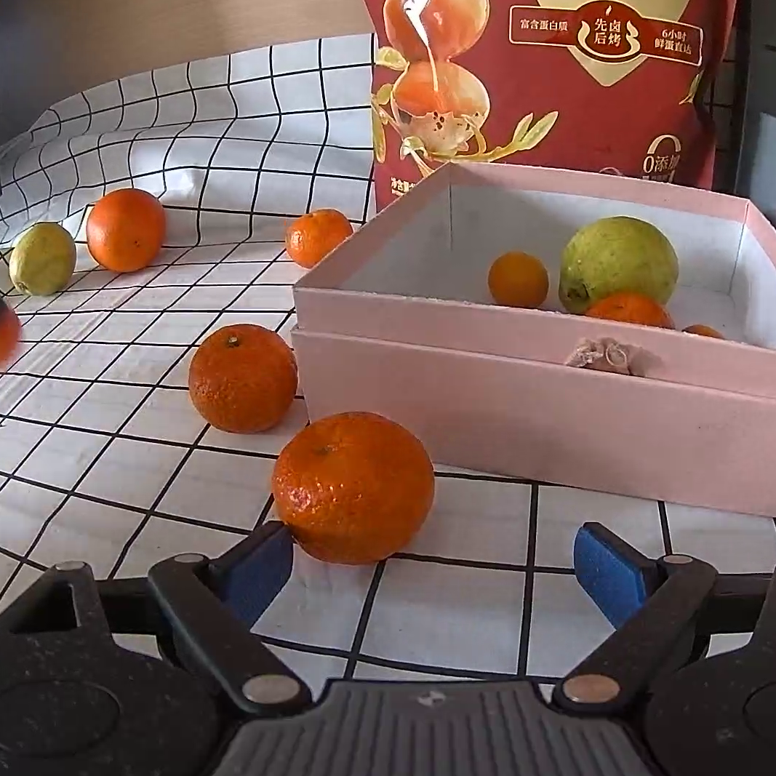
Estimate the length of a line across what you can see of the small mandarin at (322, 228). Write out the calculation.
Real size ≈ 4.5 cm
Edge pixels: (289, 256), (341, 212)
Size in pixels = √((341 - 289)² + (256 - 212)²) = 68 px
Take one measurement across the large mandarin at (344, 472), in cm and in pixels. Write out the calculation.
Real size ≈ 4.5 cm
Edge pixels: (308, 424), (401, 549)
Size in pixels = √((401 - 308)² + (549 - 424)²) = 156 px
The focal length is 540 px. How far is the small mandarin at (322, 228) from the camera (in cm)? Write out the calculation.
Distance = focal length · real size / size in pixels = 540 · 4.5 / 68 = 35.7 cm
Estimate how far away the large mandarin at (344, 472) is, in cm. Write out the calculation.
Distance = focal length · real size / size in pixels = 540 · 4.5 / 156 = 15.6 cm
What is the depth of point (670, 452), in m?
0.169
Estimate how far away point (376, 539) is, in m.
0.145
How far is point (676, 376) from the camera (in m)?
0.154
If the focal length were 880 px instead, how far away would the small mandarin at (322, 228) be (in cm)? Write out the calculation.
Distance = focal length · real size / size in pixels = 880 · 4.5 / 68 = 58.2 cm
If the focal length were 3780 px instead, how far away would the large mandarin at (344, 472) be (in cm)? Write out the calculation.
Distance = focal length · real size / size in pixels = 3780 · 4.5 / 156 = 109.0 cm
